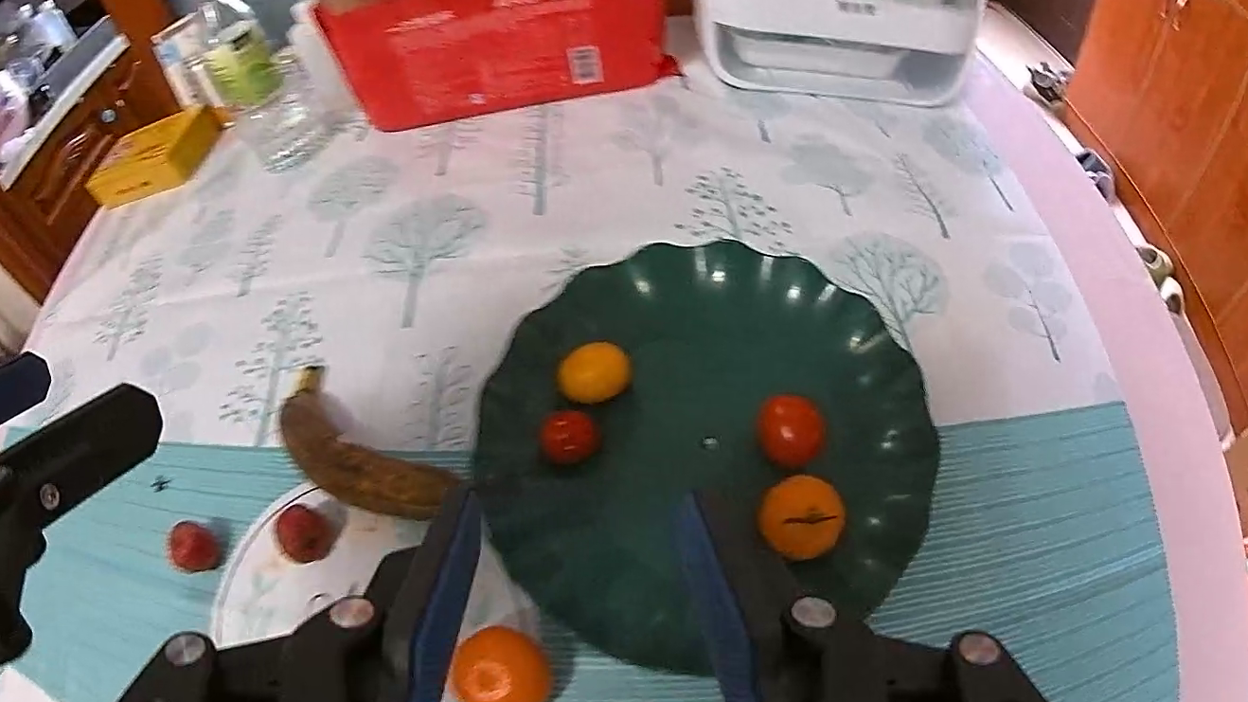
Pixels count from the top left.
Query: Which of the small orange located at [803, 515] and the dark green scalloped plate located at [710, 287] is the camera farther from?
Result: My answer is the dark green scalloped plate.
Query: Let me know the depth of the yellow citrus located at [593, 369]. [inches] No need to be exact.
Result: Close to 12in.
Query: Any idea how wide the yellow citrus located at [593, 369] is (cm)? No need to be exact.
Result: Something like 4cm.
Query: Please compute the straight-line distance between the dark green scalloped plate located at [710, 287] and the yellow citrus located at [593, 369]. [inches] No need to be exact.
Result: 4in
